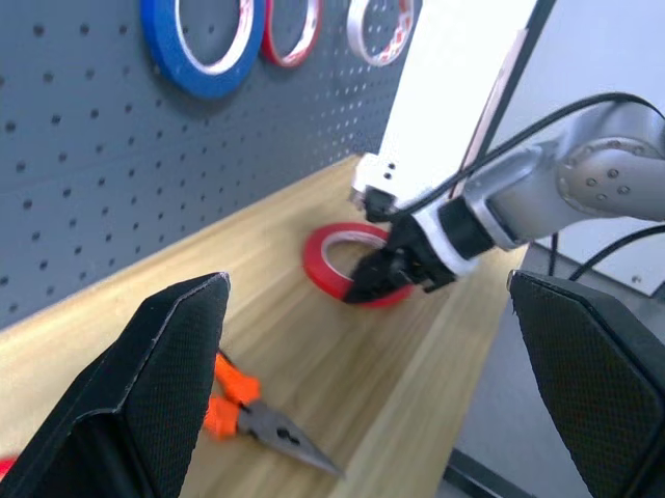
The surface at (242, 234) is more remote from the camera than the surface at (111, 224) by 4.5 inches.
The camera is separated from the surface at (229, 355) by 12.1 inches.
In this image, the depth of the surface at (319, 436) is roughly 10.9 inches.
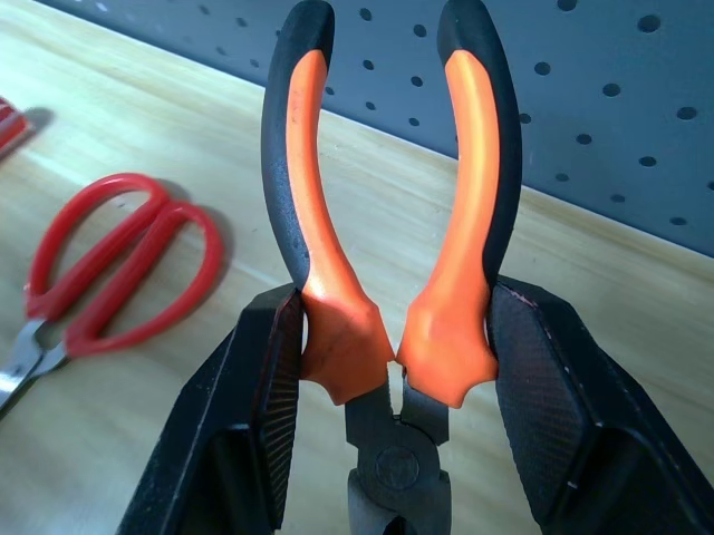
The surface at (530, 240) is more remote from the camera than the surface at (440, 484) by 4.6 inches.
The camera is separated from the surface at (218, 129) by 9.4 inches.
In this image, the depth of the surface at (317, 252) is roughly 3.5 inches.
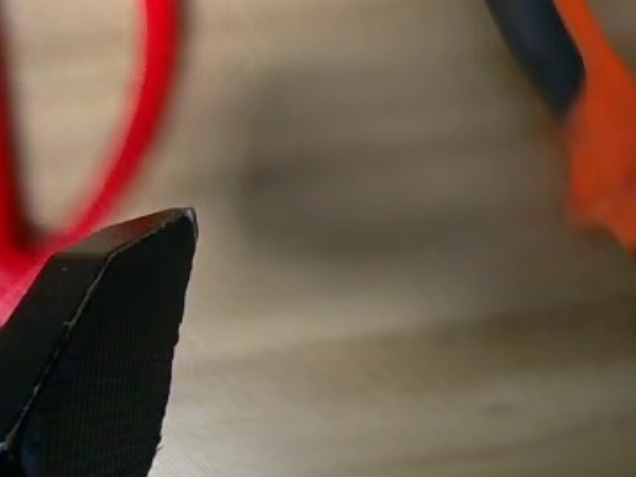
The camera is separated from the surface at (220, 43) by 5.0 inches.
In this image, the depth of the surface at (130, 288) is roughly 3.2 inches.
